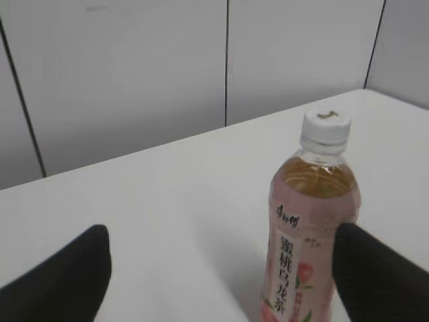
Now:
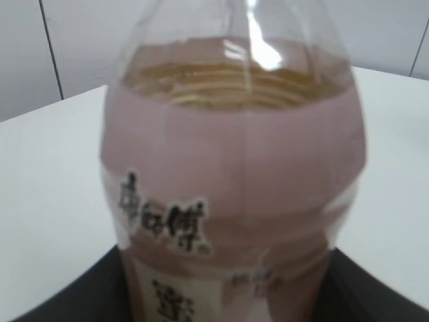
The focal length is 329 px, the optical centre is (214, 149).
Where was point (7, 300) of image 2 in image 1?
[196, 242]
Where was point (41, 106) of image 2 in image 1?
[211, 128]
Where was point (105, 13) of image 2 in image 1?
[267, 67]
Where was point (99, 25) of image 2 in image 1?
[261, 76]
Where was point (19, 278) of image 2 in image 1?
[202, 233]
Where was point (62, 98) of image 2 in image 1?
[225, 124]
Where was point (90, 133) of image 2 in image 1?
[243, 157]
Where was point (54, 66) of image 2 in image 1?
[226, 102]
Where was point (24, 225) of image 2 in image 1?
[204, 206]
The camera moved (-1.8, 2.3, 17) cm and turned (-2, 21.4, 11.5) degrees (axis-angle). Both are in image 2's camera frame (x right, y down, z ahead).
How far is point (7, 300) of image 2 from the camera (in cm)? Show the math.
Same point in image 1: (196, 242)
Lens distortion: small
With the camera's turn undone = (196, 242) rotated by (2, -21.4, -11.5) degrees = (86, 252)
Parallax in x = 86 - 7 = 79 px
Pixels from centre = 86 - 214 = -128 px
Depth = (focal length * move right - pixels from centre * move ahead) / parallax = (329 * (-1.8) - (-128) * 17) / 79 = (-592.2 - (-2176)) / 79 = 1583.8 / 79 = 20.0 cm
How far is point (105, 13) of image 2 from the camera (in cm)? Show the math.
Same point in image 1: (267, 67)
Lens distortion: small
With the camera's turn undone = (267, 67) rotated by (2, -21.4, -11.5) degrees = (124, 56)
Parallax in y = 56 - 13 = 43 px
Pixels from centre = 56 - 149 = -93 px
Depth = (focal length * move down - pixels from centre * move ahead) / parallax = (329 * 2.3 - (-93) * 17) / 43 = (756.7 - (-1581)) / 43 = 2337.7 / 43 = 54.4 cm
